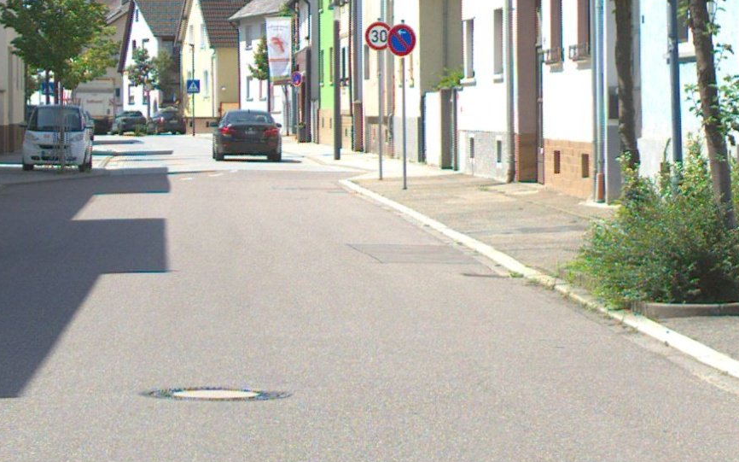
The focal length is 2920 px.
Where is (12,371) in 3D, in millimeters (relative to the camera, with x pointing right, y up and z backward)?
(-2027, -787, -16565)

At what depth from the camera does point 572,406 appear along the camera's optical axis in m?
14.8

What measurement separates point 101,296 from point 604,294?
400 centimetres

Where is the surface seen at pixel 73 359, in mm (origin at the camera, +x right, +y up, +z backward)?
(-1746, -756, -17268)

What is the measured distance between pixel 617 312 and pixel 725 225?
3.78 feet

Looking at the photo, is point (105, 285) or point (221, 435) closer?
point (221, 435)

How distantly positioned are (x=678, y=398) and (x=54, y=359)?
13.0 feet

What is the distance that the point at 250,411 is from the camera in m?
14.3

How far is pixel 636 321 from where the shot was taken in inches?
829

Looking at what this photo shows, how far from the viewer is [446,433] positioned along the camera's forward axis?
13.5 metres

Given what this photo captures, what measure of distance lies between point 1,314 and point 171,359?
4.25 m

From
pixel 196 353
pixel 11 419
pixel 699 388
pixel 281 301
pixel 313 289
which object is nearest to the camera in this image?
pixel 11 419

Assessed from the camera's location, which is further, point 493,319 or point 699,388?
point 493,319

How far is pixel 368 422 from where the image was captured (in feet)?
45.5

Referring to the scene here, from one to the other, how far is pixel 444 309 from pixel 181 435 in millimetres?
9058

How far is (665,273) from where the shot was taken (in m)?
21.2

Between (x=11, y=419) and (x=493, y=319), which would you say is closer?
(x=11, y=419)

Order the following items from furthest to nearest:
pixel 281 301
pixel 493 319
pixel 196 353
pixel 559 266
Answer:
pixel 559 266, pixel 281 301, pixel 493 319, pixel 196 353

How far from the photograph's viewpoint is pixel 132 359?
17257mm

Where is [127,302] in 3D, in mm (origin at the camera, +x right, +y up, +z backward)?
(-1835, -541, -22192)

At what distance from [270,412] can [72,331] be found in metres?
5.41

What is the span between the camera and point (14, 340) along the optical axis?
61.5 ft

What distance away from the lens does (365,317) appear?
2106cm
